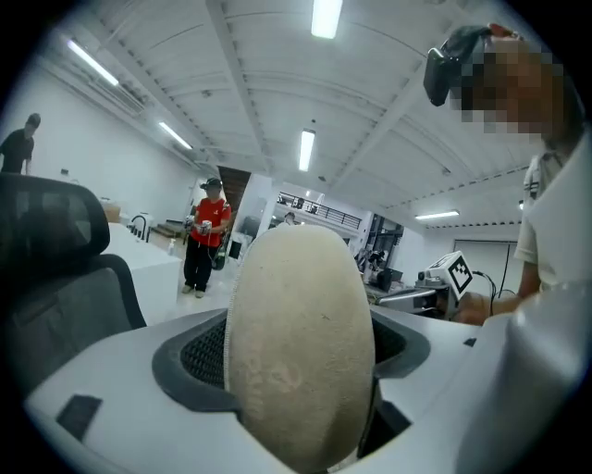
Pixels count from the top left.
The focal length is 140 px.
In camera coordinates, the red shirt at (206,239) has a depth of 1.59 m.
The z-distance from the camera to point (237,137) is 2.66 m.
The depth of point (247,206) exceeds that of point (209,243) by 2.73 m.
